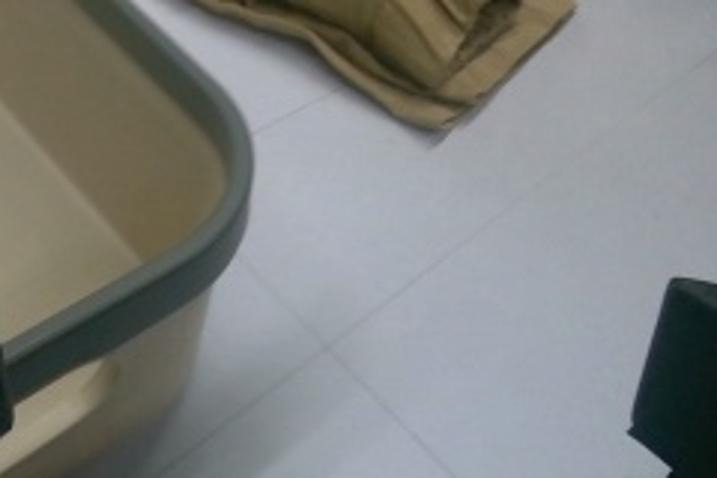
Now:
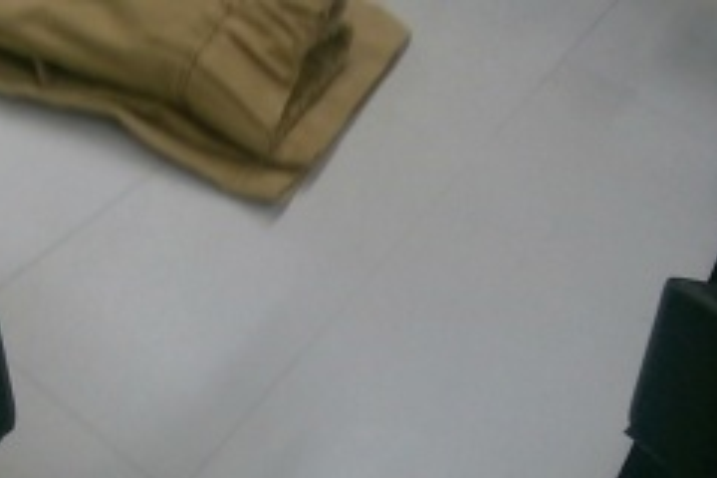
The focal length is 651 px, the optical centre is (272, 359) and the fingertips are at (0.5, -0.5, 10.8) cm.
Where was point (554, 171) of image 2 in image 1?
[697, 144]
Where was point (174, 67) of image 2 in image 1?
[369, 0]
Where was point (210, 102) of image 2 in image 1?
[394, 32]
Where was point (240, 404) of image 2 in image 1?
[388, 286]
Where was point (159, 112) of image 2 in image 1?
[346, 41]
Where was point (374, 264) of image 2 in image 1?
[518, 196]
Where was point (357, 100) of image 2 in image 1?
[520, 55]
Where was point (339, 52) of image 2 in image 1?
[510, 10]
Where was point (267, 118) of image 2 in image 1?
[443, 53]
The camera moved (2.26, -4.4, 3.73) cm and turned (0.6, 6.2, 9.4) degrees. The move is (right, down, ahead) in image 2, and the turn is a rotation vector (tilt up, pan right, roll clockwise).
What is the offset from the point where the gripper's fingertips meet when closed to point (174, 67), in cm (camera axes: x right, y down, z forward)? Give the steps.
Match in image 1: (369, 0)
Lens distortion: small
Corrected for the turn = (369, 0) rotated by (-0.6, -6.2, -9.4) degrees = (239, 6)
Parallax in x = 239 − 174 = 65 px
Pixels from centre = 239 − 272 = -33 px
Depth = (focal length × move right − pixels from centre × move ahead) / parallax = (651 × 2.26 − (-33) × 3.73) / 65 = (1471.26 − (-123.09)) / 65 = 1594.35 / 65 = 24.5 cm
Right of the camera = (x − centre x) × depth / focal length = (174 − 272) × 24.5 / 651 = -3.7 cm
Down from the camera = (y − centre y) × depth / focal length = (67 − 359) × 24.5 / 651 = -11.0 cm
Offset = (right, down, depth) − fingertips = (-3.7, -11.0, 24.5) − (0.5, -0.5, 10.8) = (-4.2, -10.5, 13.7) cm
Is that point where the fingertips would close? no
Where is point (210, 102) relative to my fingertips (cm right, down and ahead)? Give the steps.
Match in image 1: (394, 32)
Lens distortion: small
Corrected for the turn = (394, 32) rotated by (-0.6, -6.2, -9.4) degrees = (269, 34)
Parallax in y = 34 − 102 = -68 px
Pixels from centre = 34 − 359 = -325 px
Depth = (focal length × move down − pixels from centre × move ahead) / parallax = (651 × (-4.4) − (-325) × 3.73) / (-68) = (-2864.4 − (-1212.25)) / (-68) = -1652.15 / (-68) = 24.3 cm
Right of the camera = (x − centre x) × depth / focal length = (210 − 272) × 24.3 / 651 = -2.3 cm
Down from the camera = (y − centre y) × depth / focal length = (102 − 359) × 24.3 / 651 = -9.6 cm
Offset = (right, down, depth) − fingertips = (-2.3, -9.6, 24.3) − (0.5, -0.5, 10.8) = (-2.8, -9.1, 13.5) cm
Is that point where the fingertips would close? no
